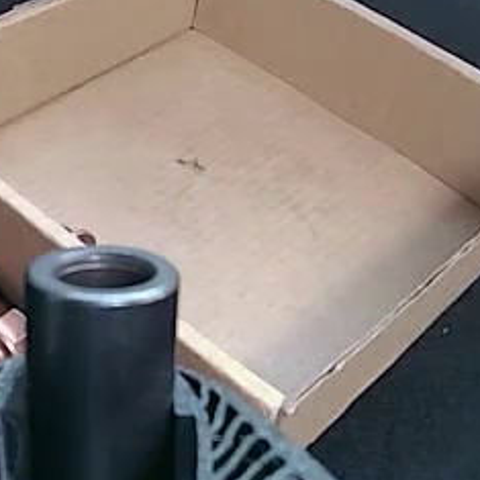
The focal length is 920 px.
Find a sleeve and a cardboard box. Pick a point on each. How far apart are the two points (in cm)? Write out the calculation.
Sleeve: pixel (97, 307), depth ≈ 11.1 cm
Cardboard box: pixel (52, 43), depth ≈ 32.7 cm
Offset in the image plane ≈ 8.1 cm
Depth offset = 32.7 - 11.1 = 21.6 cm
Total distance = sqrt(offset in the image plane^2 + depth offset^2) = sqrt(8.1^2 + 21.6^2) = 23.1 cm
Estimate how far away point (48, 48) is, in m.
0.327
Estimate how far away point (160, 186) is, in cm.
32.1
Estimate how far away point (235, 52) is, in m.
0.372
